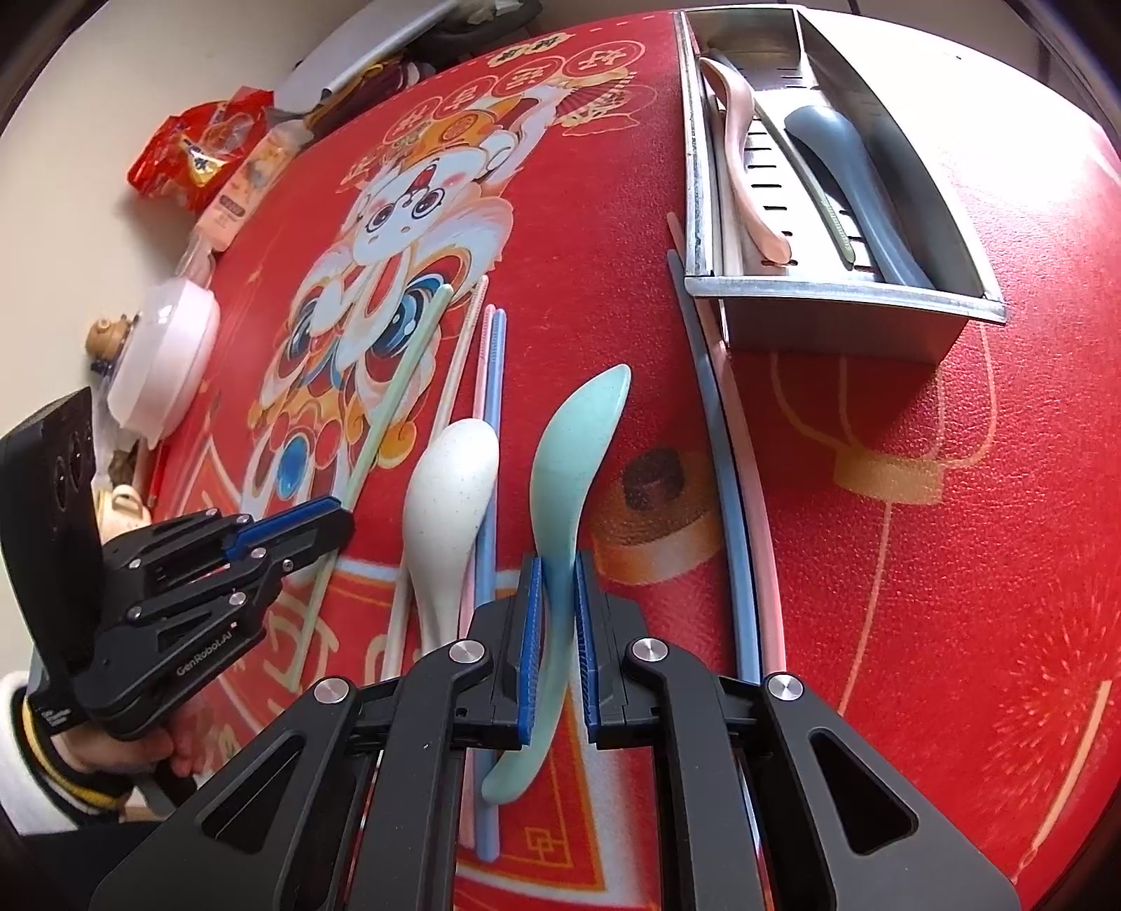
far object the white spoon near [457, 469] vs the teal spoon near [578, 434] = white spoon
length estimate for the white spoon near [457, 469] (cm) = 7.5
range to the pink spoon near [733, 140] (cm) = 13.4
